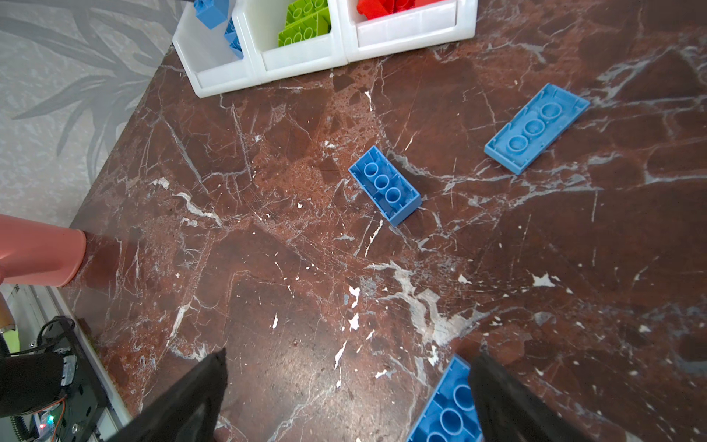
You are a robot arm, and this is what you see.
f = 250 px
Q1. The loose blue brick at 447,413 is on the left or the right of the end effector? Return JSON.
A1. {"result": "right"}

Q2. how much further does the gripper need to advance to be level with the loose blue brick at 447,413
(in cm) Return JSON.
A2. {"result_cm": 2.7}

Q3. In this wrist-cam shot, should you move up or down to point straight at the loose blue brick at 447,413? Return JSON.
A3. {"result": "down"}

